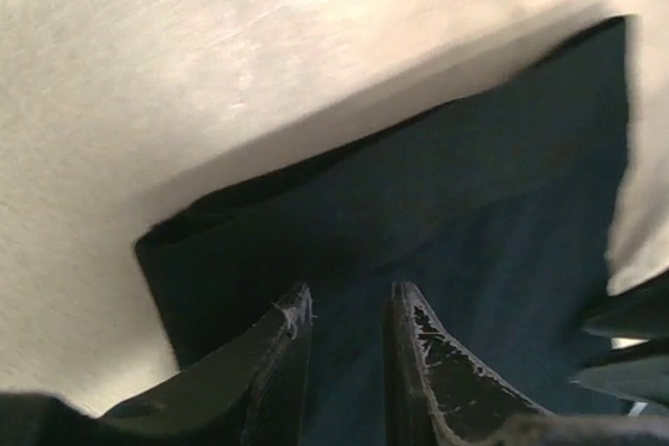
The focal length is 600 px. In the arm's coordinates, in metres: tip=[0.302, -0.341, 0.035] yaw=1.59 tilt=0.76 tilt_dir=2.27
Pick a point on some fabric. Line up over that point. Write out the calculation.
Fabric: pixel (457, 206)
Going straight down, the gripper lands at: (323, 270)
Offset right in the image ≈ 0.046 m
Offset up in the image ≈ 0.008 m
Image right, in the arm's axes = (cos(yaw), sin(yaw)) = (cos(1.59), sin(1.59)) = (-0.019, 1.000)
Image up, in the arm's axes = (-sin(yaw), cos(yaw)) = (-1.000, -0.019)
Move = offset right * image right + offset up * image up = 0.046 * (-0.019, 1.000) + 0.008 * (-1.000, -0.019) = (-0.009, 0.046) m
New position = tip + move = (0.302, -0.341) + (-0.009, 0.046) = (0.293, -0.295) m
Distance to move = sqrt((-0.009)^2 + 0.046^2) = 0.047 m
Lined up to begin with (within 0.02 m)? 0.047 >= 0.02, so no
